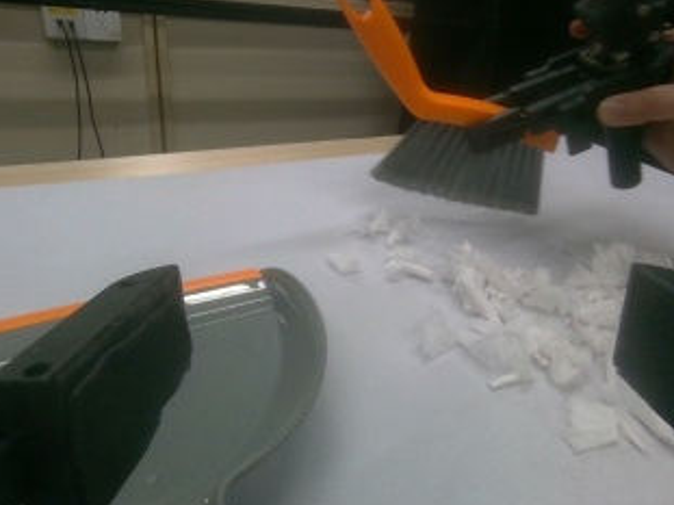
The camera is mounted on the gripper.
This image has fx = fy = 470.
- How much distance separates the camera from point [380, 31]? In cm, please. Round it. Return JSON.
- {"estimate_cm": 30}
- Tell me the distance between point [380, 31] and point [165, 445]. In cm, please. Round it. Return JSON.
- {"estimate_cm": 26}
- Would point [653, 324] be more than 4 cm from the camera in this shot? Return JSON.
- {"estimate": true}
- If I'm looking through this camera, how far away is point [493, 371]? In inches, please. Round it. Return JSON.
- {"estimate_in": 9}
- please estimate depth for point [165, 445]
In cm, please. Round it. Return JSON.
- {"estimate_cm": 19}
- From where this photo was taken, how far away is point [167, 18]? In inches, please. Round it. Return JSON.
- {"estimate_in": 52}
